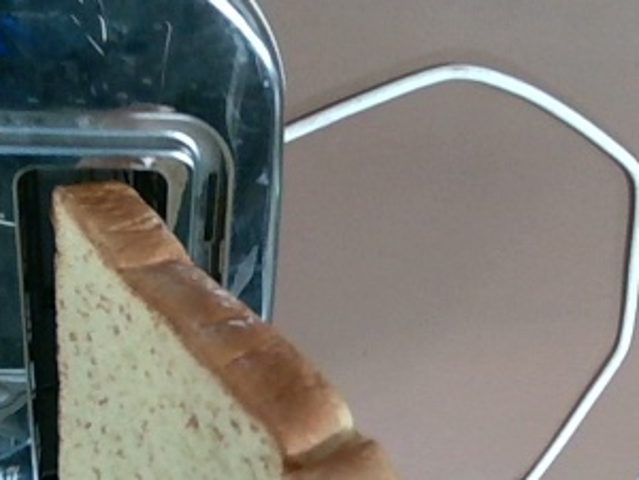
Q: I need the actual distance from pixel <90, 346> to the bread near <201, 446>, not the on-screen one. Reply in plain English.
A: Just about 5.3 cm.
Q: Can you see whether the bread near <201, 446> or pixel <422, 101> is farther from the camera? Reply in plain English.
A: Pixel <422, 101> is the more distant one.
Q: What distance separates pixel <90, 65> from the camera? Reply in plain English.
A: 19.9 cm or so.
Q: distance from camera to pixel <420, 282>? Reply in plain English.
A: Estimated at 49.7 cm.
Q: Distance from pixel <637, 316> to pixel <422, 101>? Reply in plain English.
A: I'd say 25.0 cm.
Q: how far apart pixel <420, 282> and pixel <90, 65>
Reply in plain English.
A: roughly 32.5 cm
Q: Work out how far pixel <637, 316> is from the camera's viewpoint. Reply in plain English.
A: I'd estimate 56.9 cm.
